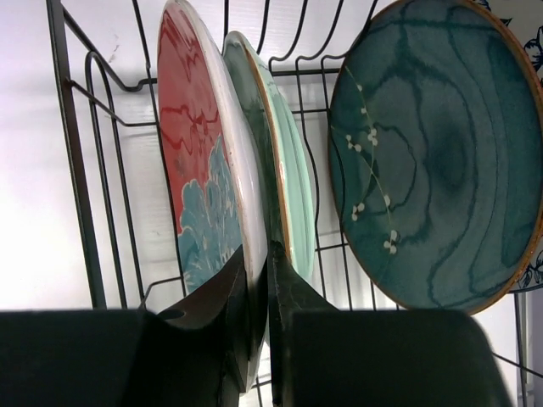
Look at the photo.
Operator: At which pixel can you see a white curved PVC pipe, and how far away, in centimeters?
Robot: I can't spot any white curved PVC pipe.
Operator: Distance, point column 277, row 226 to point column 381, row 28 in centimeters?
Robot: Approximately 17.8 cm.
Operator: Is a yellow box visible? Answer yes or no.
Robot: No.
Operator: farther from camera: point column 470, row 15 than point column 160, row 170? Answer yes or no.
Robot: No.
